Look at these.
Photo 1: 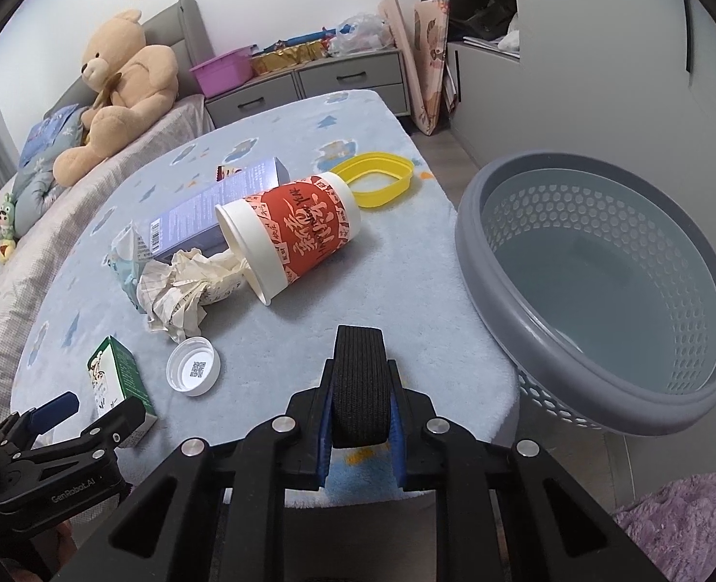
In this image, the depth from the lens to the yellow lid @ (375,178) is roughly 0.271 metres.
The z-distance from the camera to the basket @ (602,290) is 0.277 metres.
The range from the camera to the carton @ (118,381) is 0.141 metres.
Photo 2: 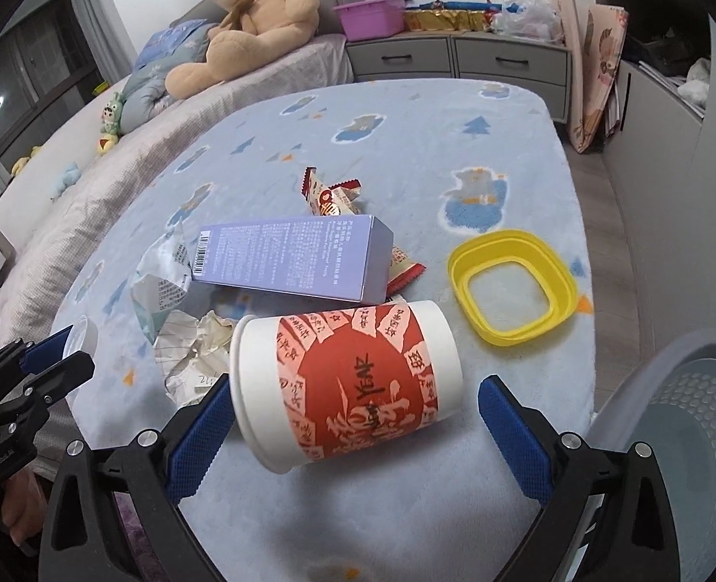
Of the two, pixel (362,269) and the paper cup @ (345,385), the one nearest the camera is the paper cup @ (345,385).
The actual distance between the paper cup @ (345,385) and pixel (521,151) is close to 0.284 metres.
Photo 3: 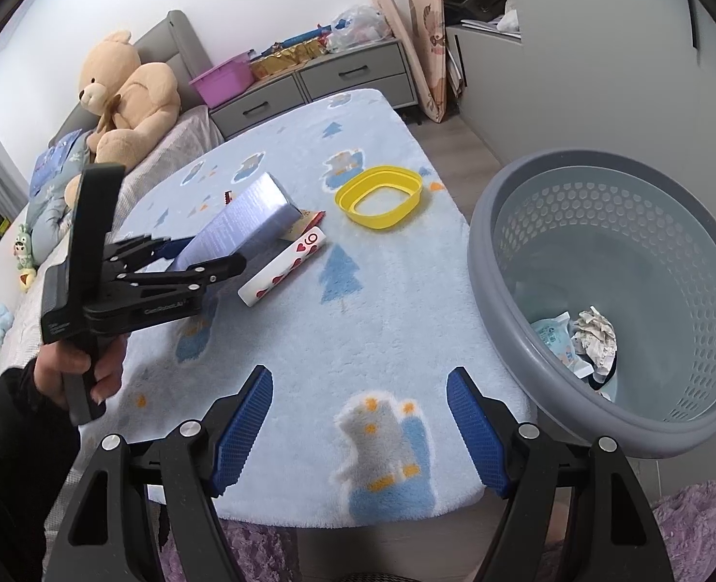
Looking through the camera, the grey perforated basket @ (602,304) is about 0.292 metres away.
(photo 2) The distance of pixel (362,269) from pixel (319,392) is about 0.065 metres.
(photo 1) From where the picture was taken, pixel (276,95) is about 1.098 metres away.
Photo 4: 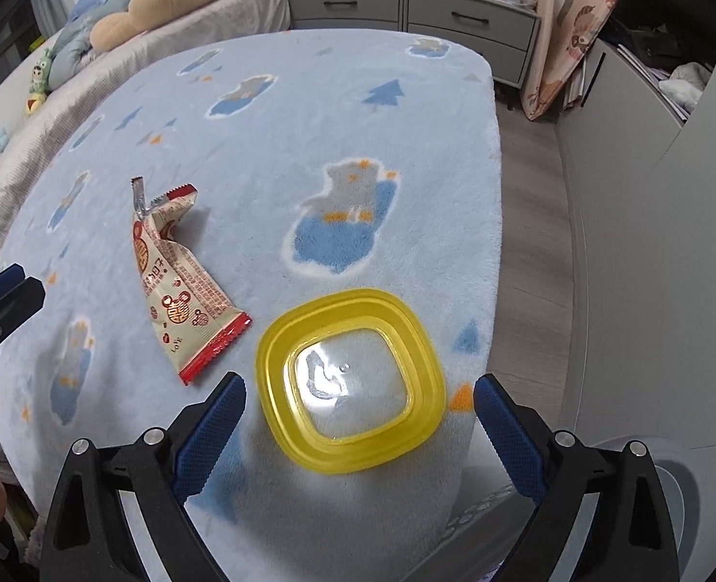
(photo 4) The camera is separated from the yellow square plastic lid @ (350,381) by 0.128 metres.
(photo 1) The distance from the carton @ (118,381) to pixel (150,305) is 0.060 metres.
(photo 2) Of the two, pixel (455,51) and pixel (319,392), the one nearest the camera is pixel (319,392).
